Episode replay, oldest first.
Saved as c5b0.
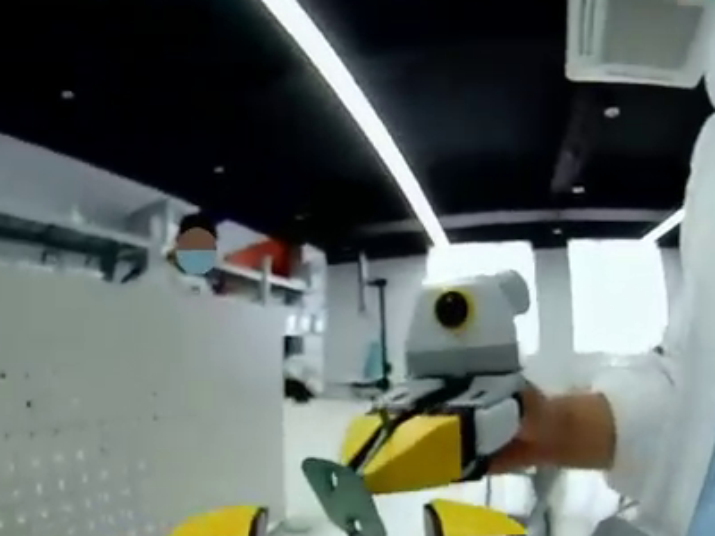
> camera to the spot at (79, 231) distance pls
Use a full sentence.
The spot at (79, 231) lies at roughly 6.5 ft from the camera.
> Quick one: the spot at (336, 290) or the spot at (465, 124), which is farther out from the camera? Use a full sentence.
Of the spot at (465, 124) and the spot at (336, 290), the one with the larger depth is the spot at (336, 290).
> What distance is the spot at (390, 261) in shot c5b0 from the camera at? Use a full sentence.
The spot at (390, 261) in shot c5b0 is at a depth of 18.9 ft.
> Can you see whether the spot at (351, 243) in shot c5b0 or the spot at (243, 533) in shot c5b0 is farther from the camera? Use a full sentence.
As for the spot at (351, 243) in shot c5b0 and the spot at (243, 533) in shot c5b0, the farther away is the spot at (351, 243) in shot c5b0.
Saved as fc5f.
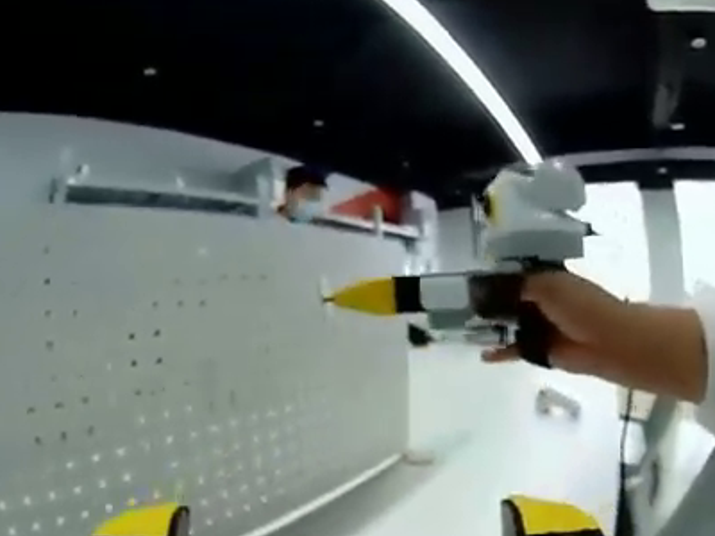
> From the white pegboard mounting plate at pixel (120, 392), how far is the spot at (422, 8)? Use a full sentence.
From the white pegboard mounting plate at pixel (120, 392) to the spot at (422, 8) it is 7.5 ft.
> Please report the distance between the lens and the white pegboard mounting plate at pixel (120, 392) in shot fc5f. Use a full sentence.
The distance between the camera and the white pegboard mounting plate at pixel (120, 392) in shot fc5f comes out to 0.9 ft.
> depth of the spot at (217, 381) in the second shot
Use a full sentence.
The spot at (217, 381) in the second shot is at a depth of 1.2 ft.
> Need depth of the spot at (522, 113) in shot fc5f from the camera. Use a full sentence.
The distance between the lens and the spot at (522, 113) in shot fc5f is 11.5 ft.
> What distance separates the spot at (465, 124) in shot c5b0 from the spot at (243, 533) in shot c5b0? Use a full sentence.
distance from the spot at (465, 124) in shot c5b0 to the spot at (243, 533) in shot c5b0 is roughly 10.9 ft
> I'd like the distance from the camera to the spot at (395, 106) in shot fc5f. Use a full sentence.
From where the picture was taken, the spot at (395, 106) in shot fc5f is about 11.3 ft away.
